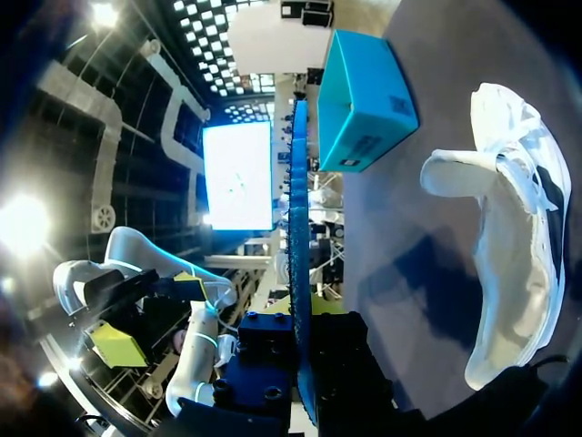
**Checking: how far is the point at x=451, y=269 from my camera right now?**
0.8 feet

**Let me check the distance from the point at x=320, y=177 to the point at x=451, y=269.**
12.7 feet

**What distance is there between the point at x=173, y=137 and the point at x=329, y=163?**
17.9 feet

**closer one? the point at x=275, y=81 / the point at x=434, y=346**
the point at x=434, y=346

**Out of the point at x=179, y=104 and the point at x=329, y=163, which one is the farther away?**
the point at x=179, y=104

**Depth of the point at x=173, y=137 from the viewer?**
13.1 feet

